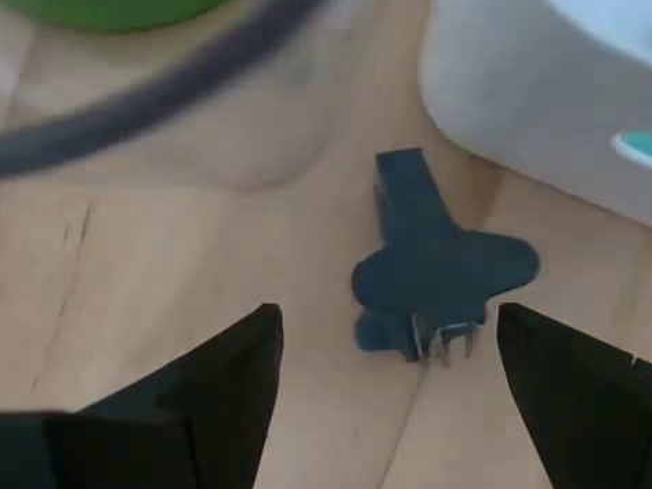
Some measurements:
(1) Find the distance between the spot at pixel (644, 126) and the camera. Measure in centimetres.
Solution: Roughly 6.0 cm.
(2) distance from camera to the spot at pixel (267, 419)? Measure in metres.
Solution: Roughly 0.092 m.
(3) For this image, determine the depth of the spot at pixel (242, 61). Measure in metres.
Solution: Roughly 0.121 m.
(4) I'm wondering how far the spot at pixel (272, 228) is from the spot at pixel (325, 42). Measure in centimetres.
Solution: Roughly 5.2 cm.
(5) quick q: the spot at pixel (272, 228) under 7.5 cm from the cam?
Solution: No.
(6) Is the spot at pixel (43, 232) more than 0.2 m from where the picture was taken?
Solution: No.
